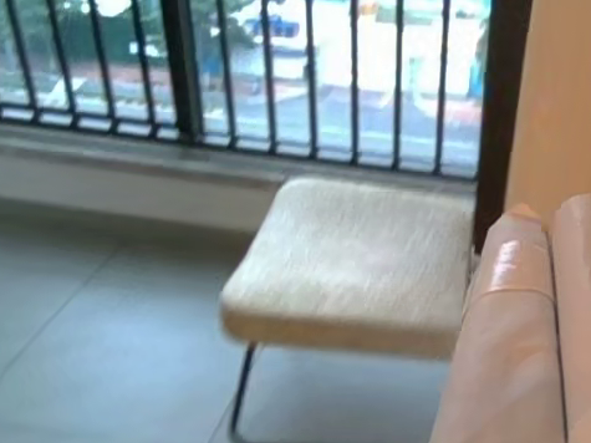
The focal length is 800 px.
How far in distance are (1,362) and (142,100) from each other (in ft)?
2.944

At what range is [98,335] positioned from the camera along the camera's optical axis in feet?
7.710

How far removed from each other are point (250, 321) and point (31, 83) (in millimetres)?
1418

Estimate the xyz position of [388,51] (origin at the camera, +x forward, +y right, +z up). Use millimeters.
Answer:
(2336, 278, 488)

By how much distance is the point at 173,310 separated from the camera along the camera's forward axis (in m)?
2.417

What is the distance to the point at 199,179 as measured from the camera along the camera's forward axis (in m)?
2.579

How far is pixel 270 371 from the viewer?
2163 millimetres

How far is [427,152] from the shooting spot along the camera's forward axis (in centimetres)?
244.4

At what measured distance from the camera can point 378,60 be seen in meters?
2.357

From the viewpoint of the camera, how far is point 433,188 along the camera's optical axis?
2.390m

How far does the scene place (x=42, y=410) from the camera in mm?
2114

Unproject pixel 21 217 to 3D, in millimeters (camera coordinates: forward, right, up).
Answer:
(2860, -858, 4)

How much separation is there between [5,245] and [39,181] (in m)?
0.227

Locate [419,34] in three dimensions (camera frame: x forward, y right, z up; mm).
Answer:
(2281, 360, 530)

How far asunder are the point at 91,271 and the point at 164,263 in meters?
0.210

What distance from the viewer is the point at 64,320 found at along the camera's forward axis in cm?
241.0

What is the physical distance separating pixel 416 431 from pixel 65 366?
3.111ft
